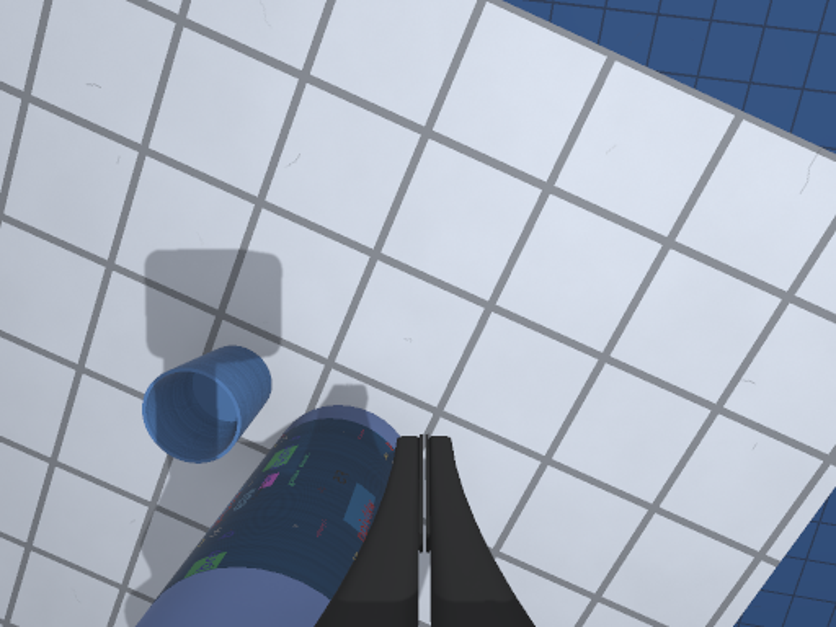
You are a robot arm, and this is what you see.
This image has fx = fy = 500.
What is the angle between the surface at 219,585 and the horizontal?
90 deg

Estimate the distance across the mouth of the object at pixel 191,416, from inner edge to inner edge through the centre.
37 mm

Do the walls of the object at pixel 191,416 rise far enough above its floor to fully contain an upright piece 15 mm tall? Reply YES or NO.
YES

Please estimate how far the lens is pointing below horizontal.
77 deg

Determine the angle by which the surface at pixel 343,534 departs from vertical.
0 deg

